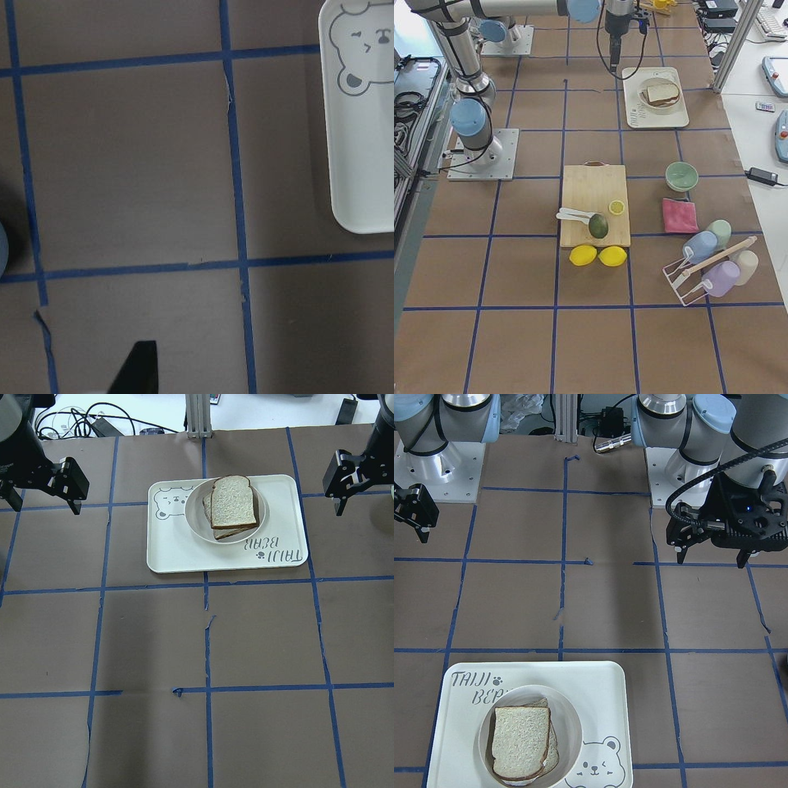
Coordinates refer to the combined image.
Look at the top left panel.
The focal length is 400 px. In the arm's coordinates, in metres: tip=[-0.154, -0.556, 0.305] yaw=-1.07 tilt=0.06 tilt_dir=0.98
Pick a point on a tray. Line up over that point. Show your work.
Tray: at (372, 171)
Where the gripper would land: (265, 241)
Offset right in the image ≈ 0.122 m
Offset up in the image ≈ 0.079 m
Image right, in the arm's axes = (cos(yaw), sin(yaw)) = (cos(-1.07), sin(-1.07)) = (0.480, -0.877)
Image up, in the arm's axes = (-sin(yaw), cos(yaw)) = (0.877, 0.480)
Move = offset right × image right + offset up × image up = 0.122 × (0.480, -0.877) + 0.079 × (0.877, 0.480) = (0.128, -0.069) m
Goal = tip + move = (-0.154, -0.556) + (0.128, -0.069) = (-0.026, -0.625) m
Length of the move = √(0.128² + (-0.069)²) = 0.145 m
Lined up before the move (within 0.02 m)? 0.145 ≥ 0.02, so no
